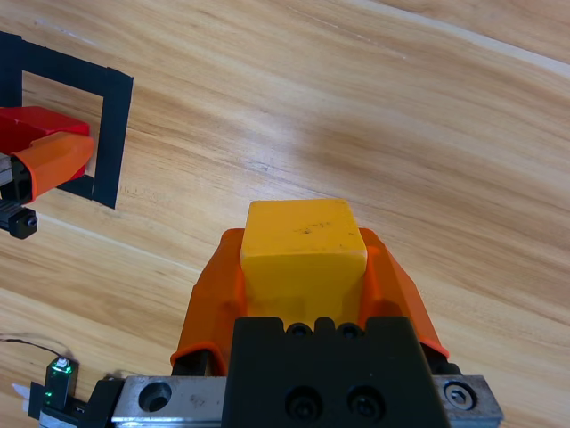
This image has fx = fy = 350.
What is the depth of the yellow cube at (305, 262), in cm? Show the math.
Real size ≈ 4.1 cm
Edges: (241, 265), (365, 261)
Size in the image = √((365 − 241)² + (265 − 261)²) = 124 px
Depth = focal length × real size ÷ size in the image = 350 × 4.1 ÷ 124 = 11.6 cm
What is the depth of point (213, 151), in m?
0.249
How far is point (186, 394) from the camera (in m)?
0.077
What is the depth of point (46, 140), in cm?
21.0
